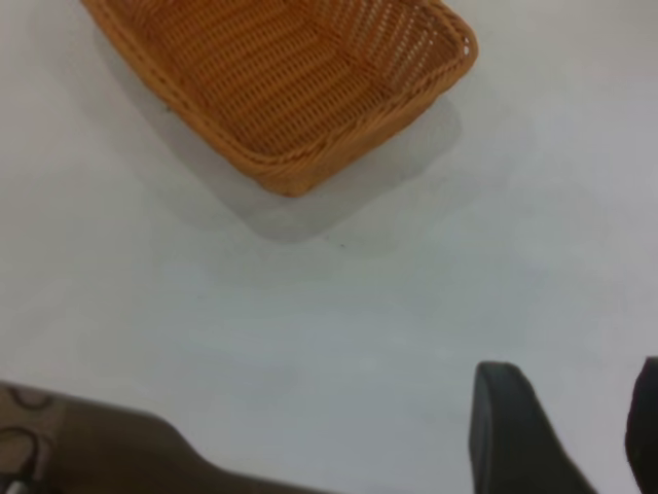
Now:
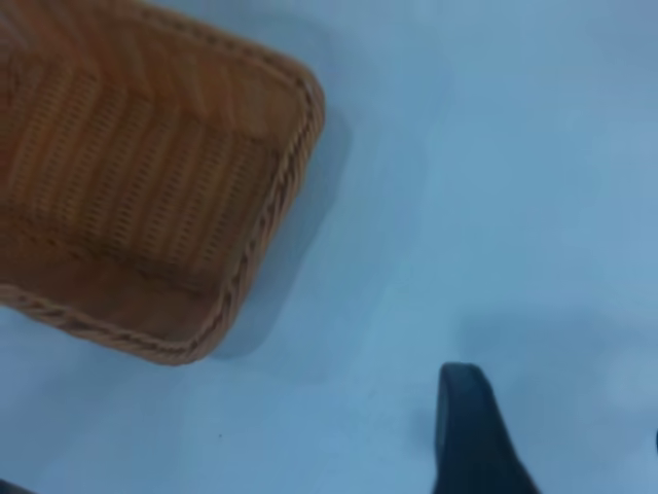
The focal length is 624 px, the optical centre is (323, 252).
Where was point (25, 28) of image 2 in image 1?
out of view
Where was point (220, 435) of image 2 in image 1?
[198, 296]
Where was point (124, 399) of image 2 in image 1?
[97, 275]
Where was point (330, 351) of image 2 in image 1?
[301, 215]
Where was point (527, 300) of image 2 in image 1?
[465, 162]
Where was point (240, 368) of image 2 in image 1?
[215, 237]
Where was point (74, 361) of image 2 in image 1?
[43, 246]
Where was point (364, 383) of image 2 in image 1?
[334, 238]
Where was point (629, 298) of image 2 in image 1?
[544, 154]
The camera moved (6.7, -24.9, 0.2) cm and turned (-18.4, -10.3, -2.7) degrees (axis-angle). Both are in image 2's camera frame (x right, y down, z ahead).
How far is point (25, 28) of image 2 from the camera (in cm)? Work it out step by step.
Same point in image 1: out of view, so can't triangulate
Depth ≈ 45.6 cm
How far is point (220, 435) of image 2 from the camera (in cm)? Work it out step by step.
Same point in image 1: (198, 296)
Lens distortion: small
Corrected for the turn = (198, 296) rotated by (18.4, 10.3, 2.7) degrees = (314, 89)
Disparity in y = 89 - 435 = -346 px
Pixels from centre = 89 - 252 = -163 px
Depth = (focal length * move down - pixels from centre * move ahead) / disparity = (624 * (-24.9) - (-163) * 0.2) / (-346) = (-15537.6 - (-32.6)) / (-346) = -15505 / (-346) = 44.8 cm
